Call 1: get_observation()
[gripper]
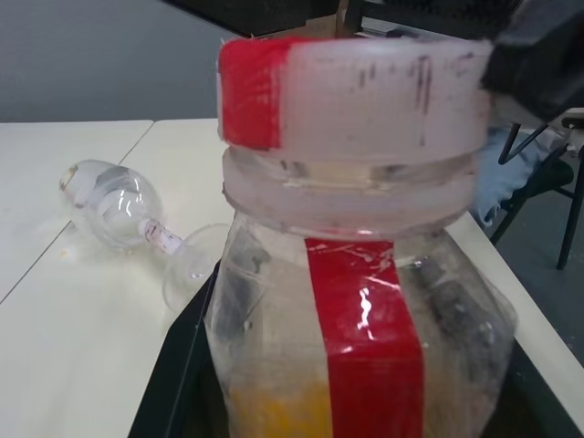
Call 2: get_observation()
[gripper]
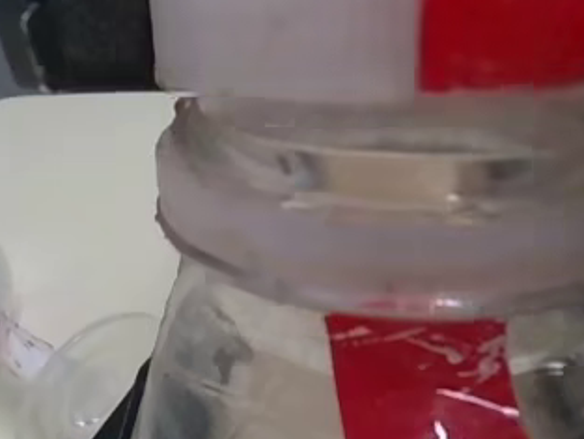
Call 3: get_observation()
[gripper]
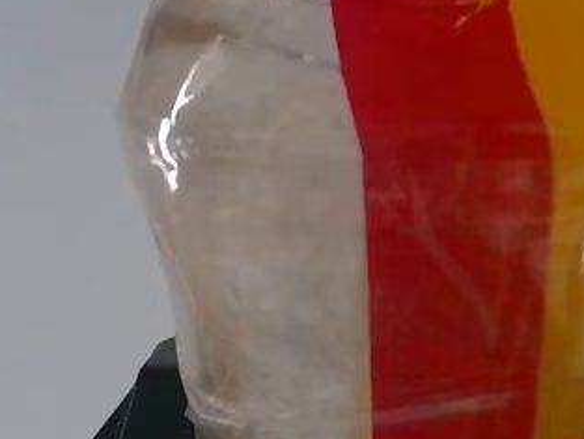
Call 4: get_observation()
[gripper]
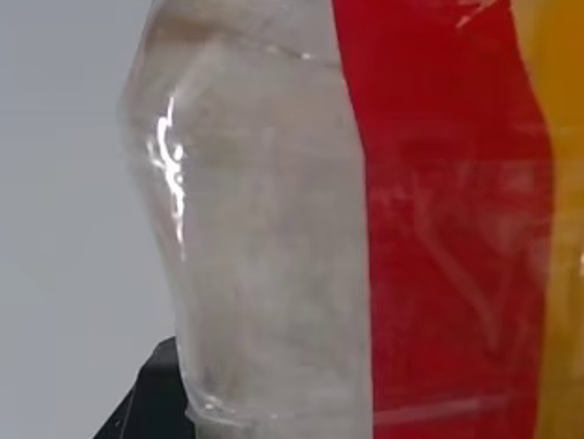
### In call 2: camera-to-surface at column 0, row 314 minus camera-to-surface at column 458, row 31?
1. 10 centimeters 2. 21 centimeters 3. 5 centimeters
2

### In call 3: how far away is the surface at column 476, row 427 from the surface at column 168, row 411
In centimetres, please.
3 centimeters

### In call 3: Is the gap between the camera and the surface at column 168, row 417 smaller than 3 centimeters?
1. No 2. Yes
1

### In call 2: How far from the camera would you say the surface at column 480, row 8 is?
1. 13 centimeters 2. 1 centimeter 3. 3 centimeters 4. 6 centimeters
4

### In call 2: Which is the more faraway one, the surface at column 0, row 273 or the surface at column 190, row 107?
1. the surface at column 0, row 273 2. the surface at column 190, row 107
1

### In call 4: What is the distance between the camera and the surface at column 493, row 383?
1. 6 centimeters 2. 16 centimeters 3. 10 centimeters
1

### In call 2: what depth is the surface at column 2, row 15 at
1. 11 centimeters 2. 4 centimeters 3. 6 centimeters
3

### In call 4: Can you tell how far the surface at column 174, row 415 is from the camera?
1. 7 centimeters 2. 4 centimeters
1

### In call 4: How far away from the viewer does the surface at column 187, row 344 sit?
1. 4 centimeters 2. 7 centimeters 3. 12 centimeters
2

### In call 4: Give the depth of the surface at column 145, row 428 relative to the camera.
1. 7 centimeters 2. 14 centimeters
1

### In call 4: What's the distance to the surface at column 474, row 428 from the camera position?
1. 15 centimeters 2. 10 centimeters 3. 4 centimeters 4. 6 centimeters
4

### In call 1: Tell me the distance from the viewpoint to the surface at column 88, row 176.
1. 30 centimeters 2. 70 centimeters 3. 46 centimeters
1

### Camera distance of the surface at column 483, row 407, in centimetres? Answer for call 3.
6 centimeters

